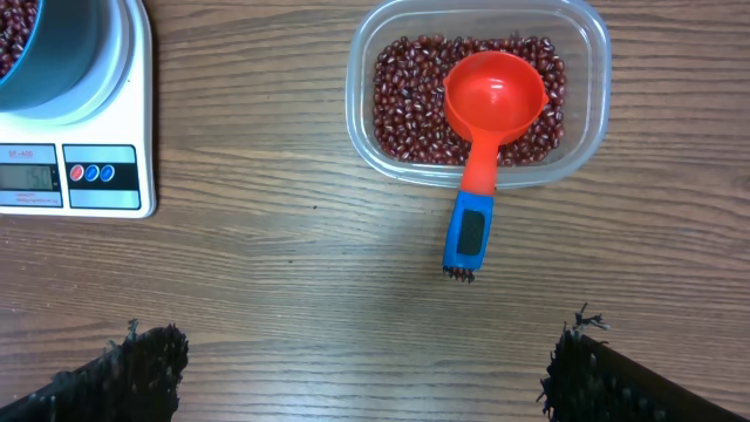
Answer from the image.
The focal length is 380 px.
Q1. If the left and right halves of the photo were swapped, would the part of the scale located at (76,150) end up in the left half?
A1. no

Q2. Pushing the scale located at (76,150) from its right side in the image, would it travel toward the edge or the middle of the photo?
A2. the edge

